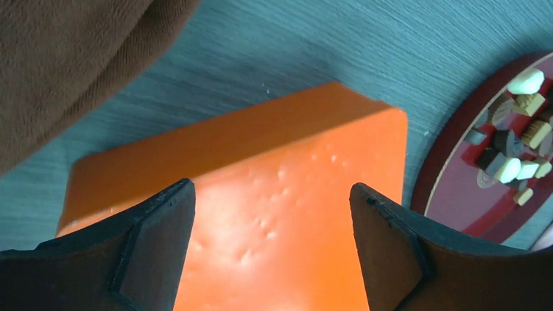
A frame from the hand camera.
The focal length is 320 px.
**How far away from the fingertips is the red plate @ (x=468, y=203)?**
37.4 centimeters

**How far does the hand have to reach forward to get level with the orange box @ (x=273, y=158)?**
1.8 centimeters

